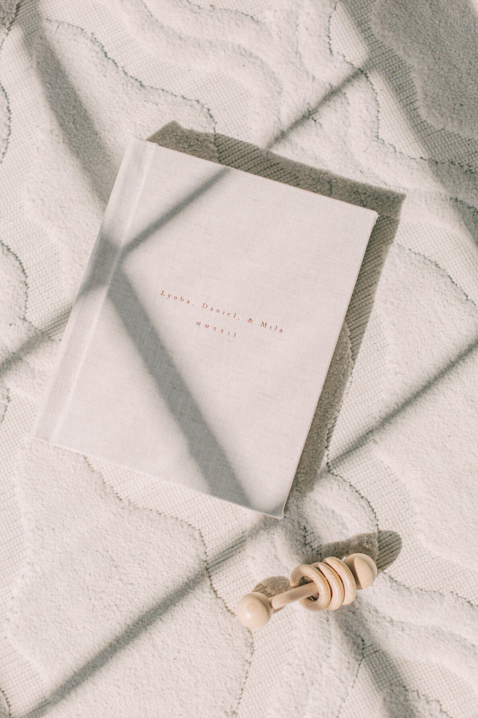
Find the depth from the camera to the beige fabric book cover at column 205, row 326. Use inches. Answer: Around 19.4 inches.
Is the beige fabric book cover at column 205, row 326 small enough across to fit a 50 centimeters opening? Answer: Yes
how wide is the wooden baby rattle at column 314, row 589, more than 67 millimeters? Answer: No
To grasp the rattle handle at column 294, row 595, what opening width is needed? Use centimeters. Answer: That'd be about 1.2 centimeters.
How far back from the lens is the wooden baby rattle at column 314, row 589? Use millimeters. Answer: The wooden baby rattle at column 314, row 589 sits about 490 millimeters away.
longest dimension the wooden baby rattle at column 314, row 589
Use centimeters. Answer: 13.1 centimeters.
